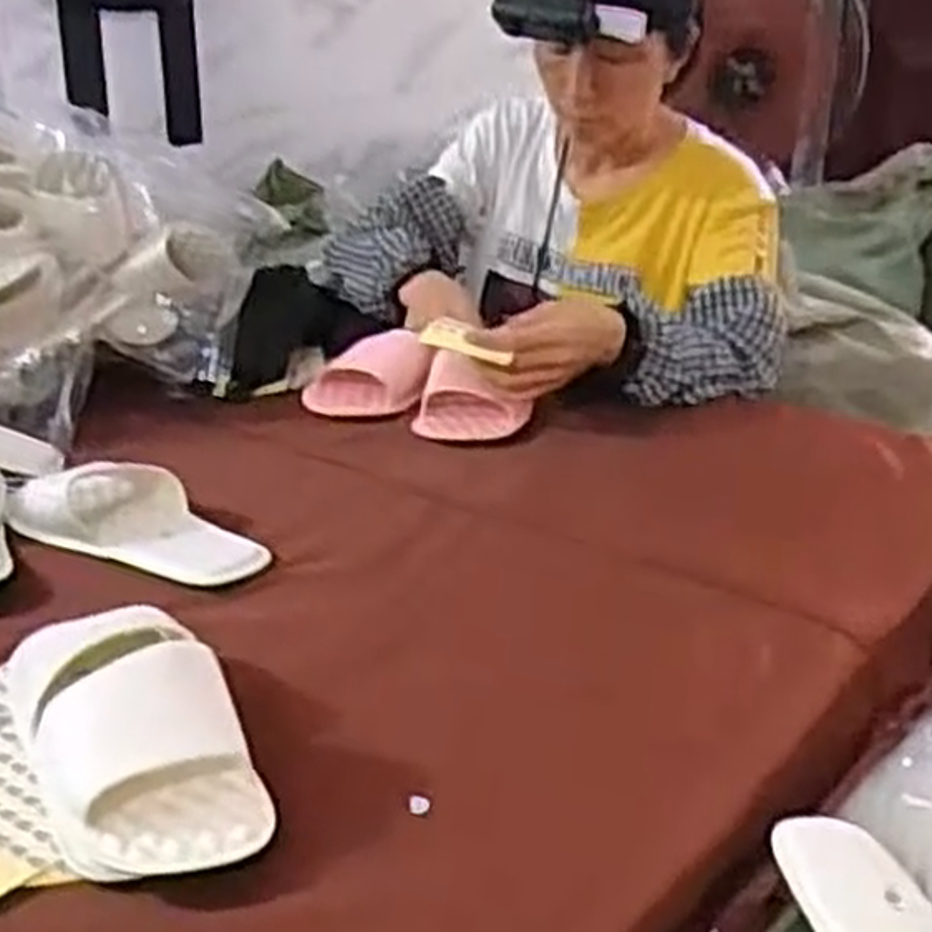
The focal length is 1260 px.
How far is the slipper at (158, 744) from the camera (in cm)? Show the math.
Edges: (94, 614), (184, 874)
Physical size across the view: about 14.4 cm
Size in the image = sqrt((184 - 94)^2 + (874 - 614)^2) = 275 px
Distance from the camera = focal length * physical size / size in the image = 1260 * 14.4 / 275 = 66.0 cm
